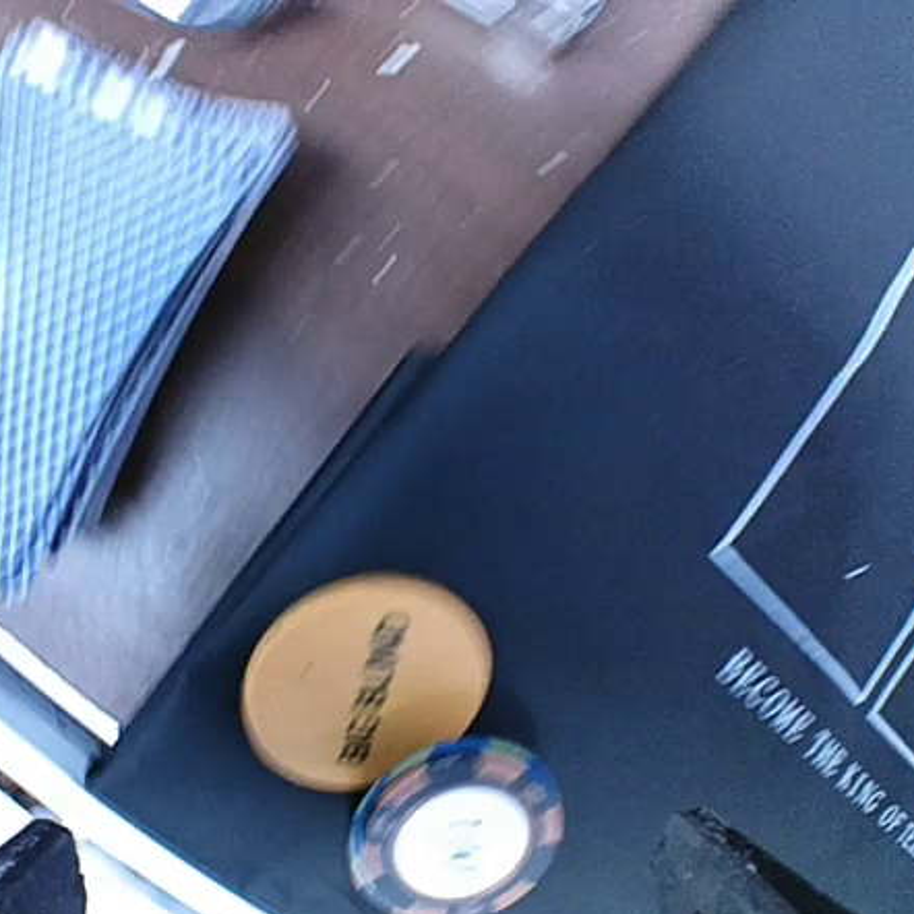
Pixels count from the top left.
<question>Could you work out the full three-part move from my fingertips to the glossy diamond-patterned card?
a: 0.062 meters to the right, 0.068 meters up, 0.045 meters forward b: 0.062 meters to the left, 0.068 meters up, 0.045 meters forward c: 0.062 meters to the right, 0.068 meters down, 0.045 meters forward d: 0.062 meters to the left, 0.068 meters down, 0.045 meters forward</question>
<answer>b</answer>
